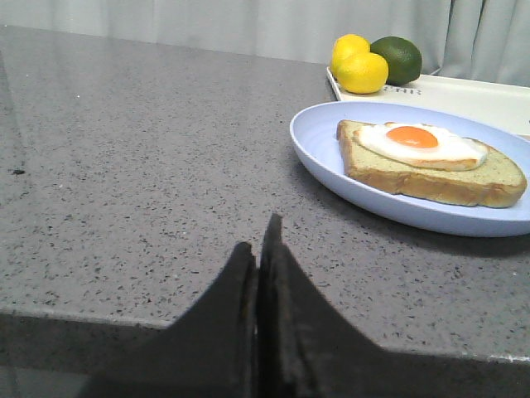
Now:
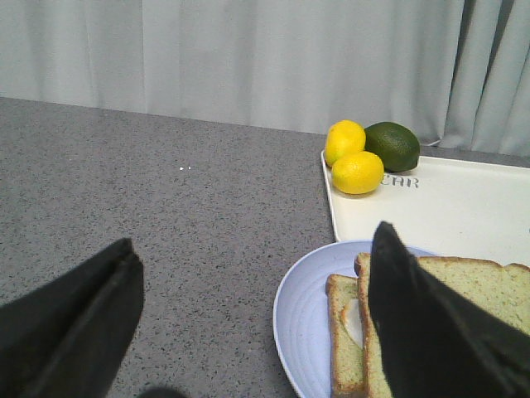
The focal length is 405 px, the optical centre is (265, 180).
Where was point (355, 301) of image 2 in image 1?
[367, 126]
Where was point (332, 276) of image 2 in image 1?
[343, 121]
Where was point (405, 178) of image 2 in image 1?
[408, 89]
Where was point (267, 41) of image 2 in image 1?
out of view
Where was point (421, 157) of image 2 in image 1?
[422, 75]
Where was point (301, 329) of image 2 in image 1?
[315, 154]
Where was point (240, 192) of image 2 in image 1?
[250, 88]
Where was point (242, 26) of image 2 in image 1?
out of view
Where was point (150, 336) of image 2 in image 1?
[172, 154]
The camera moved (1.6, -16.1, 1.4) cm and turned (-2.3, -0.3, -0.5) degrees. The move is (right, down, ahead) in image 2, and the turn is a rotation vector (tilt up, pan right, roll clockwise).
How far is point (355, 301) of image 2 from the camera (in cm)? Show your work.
Same point in image 1: (367, 126)
Lens distortion: small
Corrected for the turn = (367, 126) rotated by (2.3, 0.3, 0.5) degrees = (370, 110)
Shift in y = 110 - 301 = -191 px
Pixels from centre = 110 - 180 = -70 px
Depth = (focal length * move down - pixels from centre * move ahead) / shift = (405 * (-16.1) - (-70) * 1.4) / (-191) = (-6520.5 - (-98)) / (-191) = -6422.5 / (-191) = 33.6 cm
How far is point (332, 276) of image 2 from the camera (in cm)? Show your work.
Same point in image 1: (343, 121)
Lens distortion: small
Corrected for the turn = (343, 121) rotated by (2.3, 0.3, 0.5) degrees = (346, 105)
Shift in y = 105 - 276 = -171 px
Pixels from centre = 105 - 180 = -75 px
Depth = (focal length * move down - pixels from centre * move ahead) / shift = (405 * (-16.1) - (-75) * 1.4) / (-171) = (-6520.5 - (-105)) / (-171) = -6415.5 / (-171) = 37.5 cm
